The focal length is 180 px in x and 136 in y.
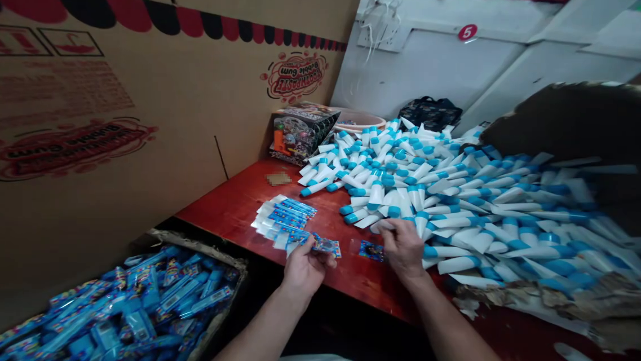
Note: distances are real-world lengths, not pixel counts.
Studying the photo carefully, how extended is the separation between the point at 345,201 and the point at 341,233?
0.128 meters

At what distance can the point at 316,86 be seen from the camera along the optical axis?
2.241 feet

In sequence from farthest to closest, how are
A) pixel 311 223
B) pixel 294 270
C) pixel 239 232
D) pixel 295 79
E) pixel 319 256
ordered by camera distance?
pixel 295 79, pixel 311 223, pixel 239 232, pixel 319 256, pixel 294 270

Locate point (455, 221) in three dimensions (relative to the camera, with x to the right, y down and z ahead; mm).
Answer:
(318, 128, 431)

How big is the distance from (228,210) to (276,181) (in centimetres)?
16.3

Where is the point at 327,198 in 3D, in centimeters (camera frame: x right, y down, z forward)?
(2.1, 6.8, 52.0)

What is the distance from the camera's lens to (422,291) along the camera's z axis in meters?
0.289

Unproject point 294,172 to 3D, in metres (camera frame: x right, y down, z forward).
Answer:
(-0.086, -0.036, 0.571)

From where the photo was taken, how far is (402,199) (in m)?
0.493

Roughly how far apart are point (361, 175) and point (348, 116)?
51.1cm

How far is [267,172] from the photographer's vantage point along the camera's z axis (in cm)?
56.2

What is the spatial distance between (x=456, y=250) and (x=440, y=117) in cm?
64.0

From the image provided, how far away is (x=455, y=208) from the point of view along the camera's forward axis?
0.477 metres

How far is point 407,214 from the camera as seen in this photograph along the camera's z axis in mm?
439

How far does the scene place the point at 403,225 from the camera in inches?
12.78

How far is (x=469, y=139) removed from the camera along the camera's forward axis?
640mm

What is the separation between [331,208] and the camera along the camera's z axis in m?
0.491

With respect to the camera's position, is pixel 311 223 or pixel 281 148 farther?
pixel 281 148

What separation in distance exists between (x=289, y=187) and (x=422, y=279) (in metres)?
0.388

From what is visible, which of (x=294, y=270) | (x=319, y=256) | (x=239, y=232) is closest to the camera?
(x=294, y=270)

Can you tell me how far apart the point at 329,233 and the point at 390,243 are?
0.507ft

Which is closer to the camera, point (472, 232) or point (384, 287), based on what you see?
point (384, 287)

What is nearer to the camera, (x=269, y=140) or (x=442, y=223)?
(x=442, y=223)
